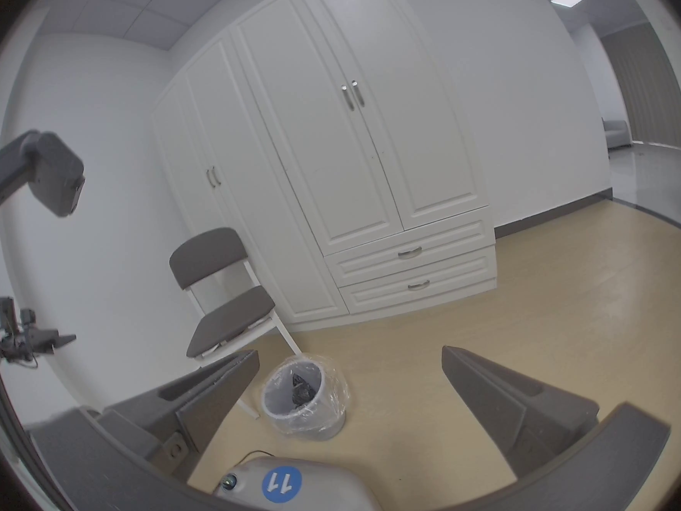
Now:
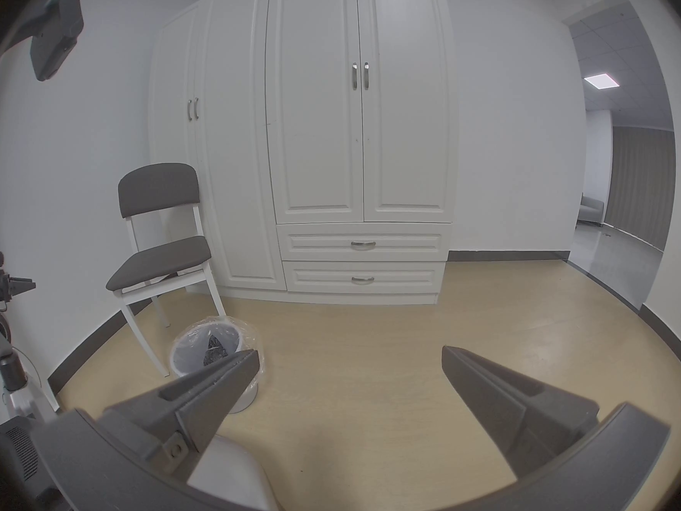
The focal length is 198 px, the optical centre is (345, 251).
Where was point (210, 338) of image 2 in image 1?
[293, 376]
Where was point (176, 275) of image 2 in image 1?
[247, 329]
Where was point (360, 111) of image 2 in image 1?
[365, 128]
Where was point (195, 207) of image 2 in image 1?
[245, 262]
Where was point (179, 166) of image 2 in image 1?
[219, 231]
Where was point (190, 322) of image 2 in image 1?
[267, 364]
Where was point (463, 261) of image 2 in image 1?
[511, 234]
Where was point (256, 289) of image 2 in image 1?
[321, 319]
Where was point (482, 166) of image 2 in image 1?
[499, 132]
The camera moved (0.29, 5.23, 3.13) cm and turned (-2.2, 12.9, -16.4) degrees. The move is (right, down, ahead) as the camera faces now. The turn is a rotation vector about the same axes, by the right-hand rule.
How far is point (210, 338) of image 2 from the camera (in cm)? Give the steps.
Same point in image 1: (293, 376)
Lens distortion: too large to triangulate
Estimated depth ~ 53.7 cm
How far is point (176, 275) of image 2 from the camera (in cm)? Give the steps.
Same point in image 1: (247, 329)
Lens distortion: too large to triangulate
Estimated depth ~ 55.0 cm
